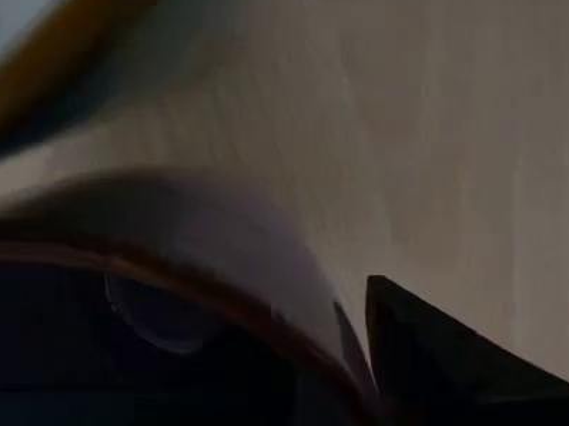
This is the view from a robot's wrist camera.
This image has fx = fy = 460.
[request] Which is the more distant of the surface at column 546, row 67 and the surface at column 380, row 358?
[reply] the surface at column 546, row 67
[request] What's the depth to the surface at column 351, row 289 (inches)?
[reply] about 6.1 inches
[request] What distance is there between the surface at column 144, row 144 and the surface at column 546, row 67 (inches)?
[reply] about 4.9 inches
